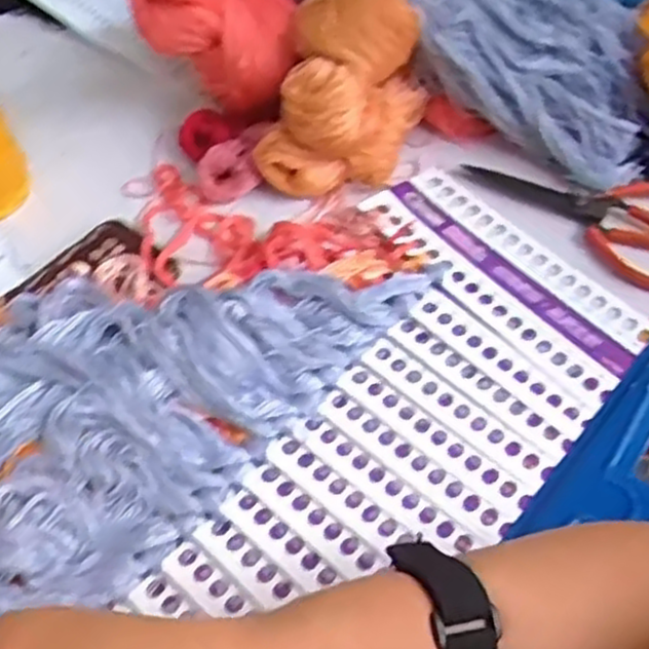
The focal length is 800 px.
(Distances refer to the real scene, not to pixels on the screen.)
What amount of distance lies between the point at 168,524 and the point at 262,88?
343 mm

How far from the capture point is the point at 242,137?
2.082 ft

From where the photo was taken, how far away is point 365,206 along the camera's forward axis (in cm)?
61.3

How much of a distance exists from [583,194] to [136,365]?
358 mm

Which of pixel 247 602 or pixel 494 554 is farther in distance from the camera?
pixel 247 602

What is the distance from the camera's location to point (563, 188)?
0.620 m

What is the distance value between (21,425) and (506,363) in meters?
0.307

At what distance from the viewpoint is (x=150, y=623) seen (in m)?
0.263

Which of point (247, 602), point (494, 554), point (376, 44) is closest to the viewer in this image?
point (494, 554)

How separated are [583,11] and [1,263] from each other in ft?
1.567

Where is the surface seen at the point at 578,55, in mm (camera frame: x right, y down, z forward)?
(194, -204, 621)

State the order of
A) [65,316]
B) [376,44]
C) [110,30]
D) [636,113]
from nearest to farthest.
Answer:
[65,316] → [376,44] → [636,113] → [110,30]

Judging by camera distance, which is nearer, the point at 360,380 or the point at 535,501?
the point at 535,501

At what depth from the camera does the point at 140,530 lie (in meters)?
0.456

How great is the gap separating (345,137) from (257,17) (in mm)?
113

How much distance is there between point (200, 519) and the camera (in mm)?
469

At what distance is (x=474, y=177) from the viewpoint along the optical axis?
24.86 inches

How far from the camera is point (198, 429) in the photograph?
491 mm

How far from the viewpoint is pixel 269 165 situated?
0.617 meters

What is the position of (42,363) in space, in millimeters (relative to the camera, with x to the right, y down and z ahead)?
(-170, 24, 486)

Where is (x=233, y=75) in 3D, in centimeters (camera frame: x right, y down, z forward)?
(-6.8, -18.8, 62.4)

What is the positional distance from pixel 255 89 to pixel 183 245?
0.135 meters
